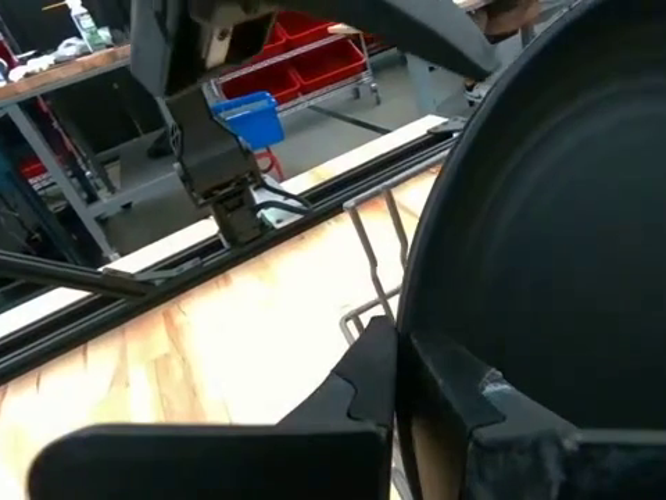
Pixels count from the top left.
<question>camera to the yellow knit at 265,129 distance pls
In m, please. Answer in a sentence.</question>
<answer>There isn't a yellow knit in this view.</answer>
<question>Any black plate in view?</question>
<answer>Yes</answer>
